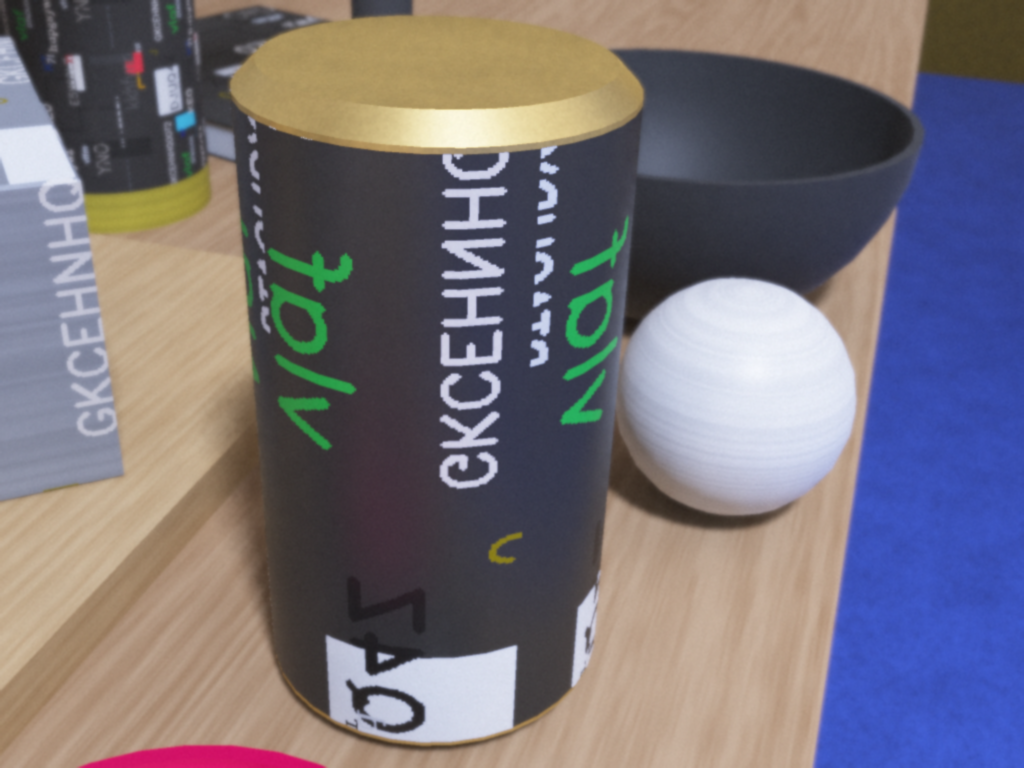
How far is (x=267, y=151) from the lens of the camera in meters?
0.174

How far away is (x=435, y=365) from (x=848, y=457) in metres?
0.173

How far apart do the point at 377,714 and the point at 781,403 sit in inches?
4.28

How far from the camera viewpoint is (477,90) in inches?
6.86

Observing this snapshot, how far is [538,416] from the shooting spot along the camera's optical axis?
7.51 inches

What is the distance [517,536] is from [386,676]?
37mm

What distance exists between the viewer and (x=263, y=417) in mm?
205

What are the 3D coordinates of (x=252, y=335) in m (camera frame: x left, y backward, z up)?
(0.044, -0.201, 0.008)

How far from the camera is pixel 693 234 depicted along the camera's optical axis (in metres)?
0.327

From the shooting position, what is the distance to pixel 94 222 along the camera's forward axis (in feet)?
1.408

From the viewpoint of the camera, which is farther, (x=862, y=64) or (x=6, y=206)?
(x=862, y=64)

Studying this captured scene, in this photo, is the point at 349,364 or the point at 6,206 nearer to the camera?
the point at 349,364

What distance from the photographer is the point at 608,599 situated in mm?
264

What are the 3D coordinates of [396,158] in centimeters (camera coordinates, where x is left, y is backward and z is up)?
(1.6, -16.5, 3.1)

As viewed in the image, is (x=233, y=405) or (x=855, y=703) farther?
(x=855, y=703)

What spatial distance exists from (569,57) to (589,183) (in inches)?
1.12

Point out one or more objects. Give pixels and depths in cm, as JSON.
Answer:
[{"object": "can", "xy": [435, 358], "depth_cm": 18.0}]

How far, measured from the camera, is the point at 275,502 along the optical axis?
0.211 m
